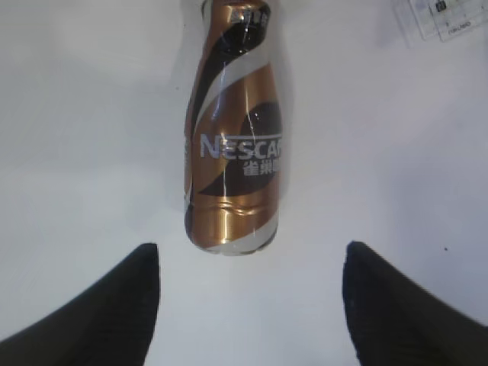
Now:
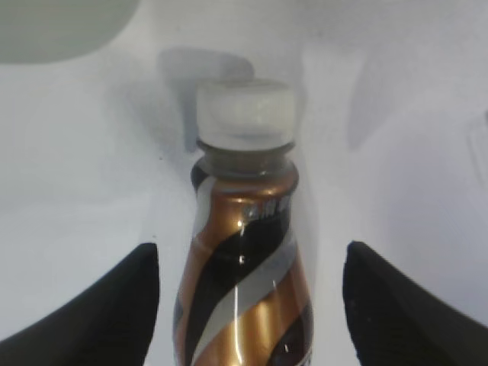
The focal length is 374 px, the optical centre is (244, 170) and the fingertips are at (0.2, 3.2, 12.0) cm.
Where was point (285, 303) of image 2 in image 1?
[257, 88]
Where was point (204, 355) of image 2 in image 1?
[203, 117]
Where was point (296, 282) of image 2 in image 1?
[266, 81]
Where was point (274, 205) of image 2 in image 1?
[250, 15]
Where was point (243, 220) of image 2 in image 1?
[230, 21]
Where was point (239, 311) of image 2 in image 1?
[224, 83]
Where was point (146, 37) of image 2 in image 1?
out of view
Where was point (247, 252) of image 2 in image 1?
[232, 43]
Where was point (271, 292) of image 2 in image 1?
[247, 75]
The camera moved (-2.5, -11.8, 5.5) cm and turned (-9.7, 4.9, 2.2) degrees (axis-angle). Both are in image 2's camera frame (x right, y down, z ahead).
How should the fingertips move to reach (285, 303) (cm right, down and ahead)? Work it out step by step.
In image 1: (257, 88)
Lens distortion: small
Corrected for the turn = (257, 88) rotated by (9.7, -4.9, -2.2) degrees = (220, 18)
Parallax in y = 18 - 303 = -285 px
Pixels from centre = 18 - 170 = -152 px
Depth = (focal length * move down - pixels from centre * move ahead) / parallax = (374 * (-11.8) - (-152) * 5.5) / (-285) = (-4413.2 - (-836)) / (-285) = -3577.2 / (-285) = 12.6 cm
Right of the camera = (x - centre x) * depth / focal length = (285 - 244) * 12.6 / 374 = 1.4 cm
Down from the camera = (y - centre y) * depth / focal length = (303 - 170) * 12.6 / 374 = 4.5 cm
Offset = (right, down, depth) - fingertips = (1.4, 4.5, 12.6) - (0.2, 3.2, 12.0) = (1.2, 1.3, 0.6) cm
Between the fingers? maybe
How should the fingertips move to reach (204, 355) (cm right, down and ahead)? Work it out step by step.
In image 1: (203, 117)
Lens distortion: small
Corrected for the turn = (203, 117) rotated by (9.7, -4.9, -2.2) degrees = (164, 51)
Parallax in y = 51 - 355 = -304 px
Pixels from centre = 51 - 170 = -119 px
Depth = (focal length * move down - pixels from centre * move ahead) / parallax = (374 * (-11.8) - (-119) * 5.5) / (-304) = (-4413.2 - (-654.5)) / (-304) = -3758.7 / (-304) = 12.4 cm
Right of the camera = (x - centre x) * depth / focal length = (204 - 244) * 12.4 / 374 = -1.3 cm
Down from the camera = (y - centre y) * depth / focal length = (355 - 170) * 12.4 / 374 = 6.1 cm
Offset = (right, down, depth) - fingertips = (-1.3, 6.1, 12.4) - (0.2, 3.2, 12.0) = (-1.5, 2.9, 0.4) cm
Between the fingers? no
